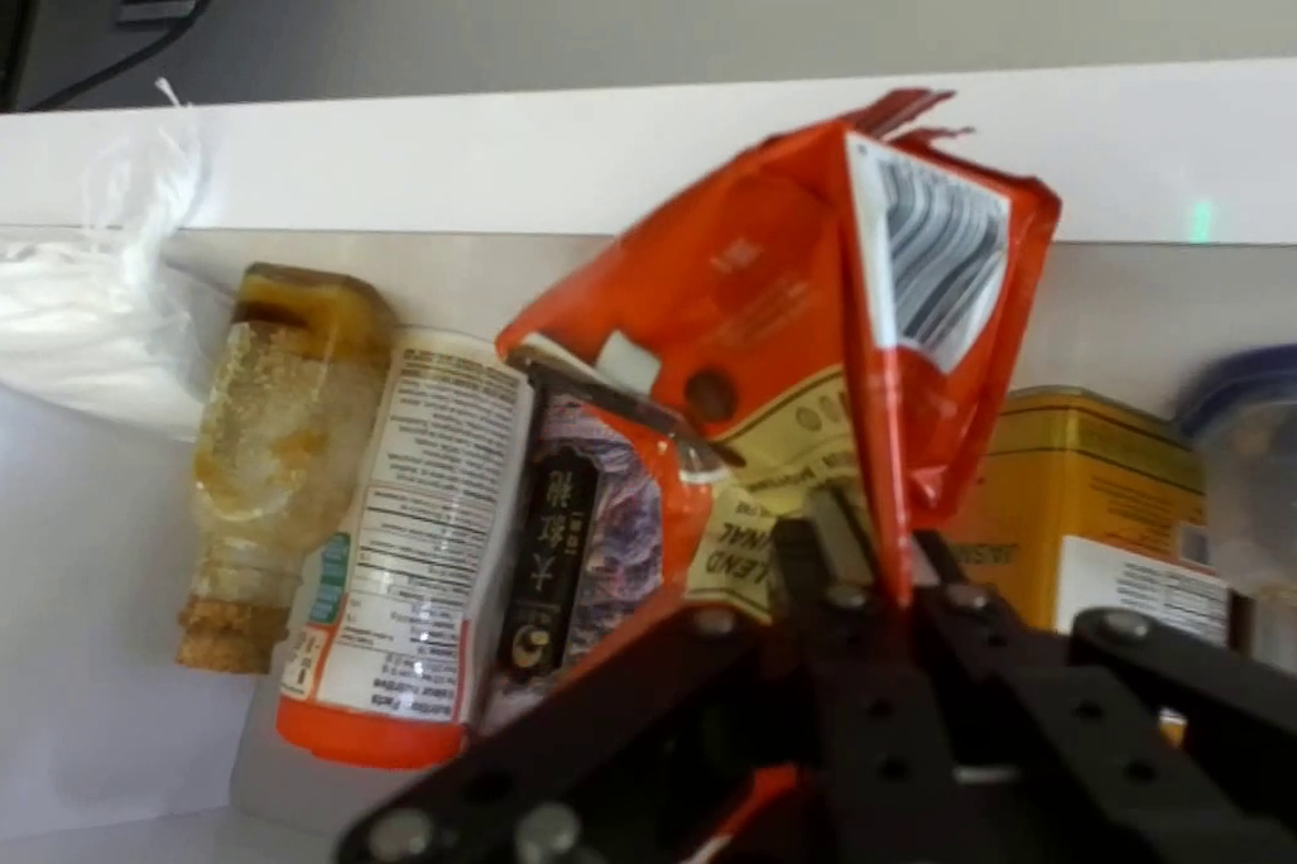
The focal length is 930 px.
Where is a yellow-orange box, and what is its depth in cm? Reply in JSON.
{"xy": [1084, 492], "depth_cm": 25.6}
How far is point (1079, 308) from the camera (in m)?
0.213
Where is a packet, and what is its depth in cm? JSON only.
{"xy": [725, 291], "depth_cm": 15.2}
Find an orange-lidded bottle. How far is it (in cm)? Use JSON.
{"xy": [411, 543], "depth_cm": 29.6}
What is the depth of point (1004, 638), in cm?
12.0
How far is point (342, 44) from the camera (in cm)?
55.3
